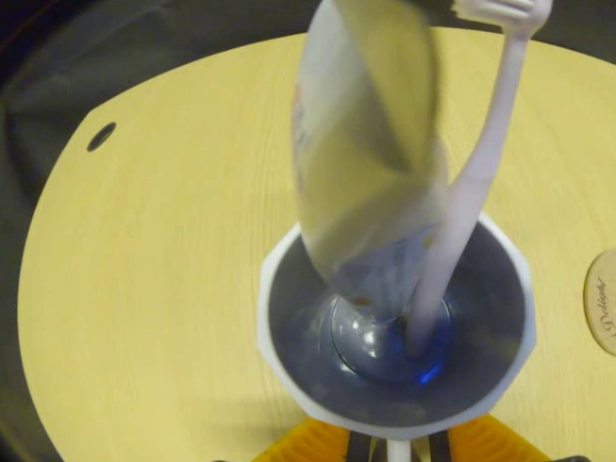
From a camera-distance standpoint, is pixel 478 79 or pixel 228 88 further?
pixel 228 88

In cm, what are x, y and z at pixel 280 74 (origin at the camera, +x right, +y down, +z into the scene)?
(-4.8, -21.0, 31.1)

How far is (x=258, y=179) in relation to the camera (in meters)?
0.23

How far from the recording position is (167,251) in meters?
0.22

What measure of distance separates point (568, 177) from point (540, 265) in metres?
0.10

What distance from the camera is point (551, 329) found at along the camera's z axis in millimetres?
133

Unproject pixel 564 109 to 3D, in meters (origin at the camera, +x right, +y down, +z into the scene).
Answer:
(0.259, -0.169, 0.212)

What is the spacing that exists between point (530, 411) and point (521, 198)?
0.574 ft

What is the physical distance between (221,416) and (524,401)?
0.654ft

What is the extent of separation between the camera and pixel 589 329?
12.4 cm

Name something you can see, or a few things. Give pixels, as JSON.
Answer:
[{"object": "cup", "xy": [394, 329]}]

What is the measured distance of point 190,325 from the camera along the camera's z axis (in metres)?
0.19

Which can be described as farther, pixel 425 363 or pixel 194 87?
pixel 194 87

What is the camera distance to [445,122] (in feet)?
0.74

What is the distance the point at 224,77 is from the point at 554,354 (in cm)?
47.6

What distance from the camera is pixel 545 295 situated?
144mm

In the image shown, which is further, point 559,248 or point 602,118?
point 602,118

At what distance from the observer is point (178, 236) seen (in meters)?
0.23
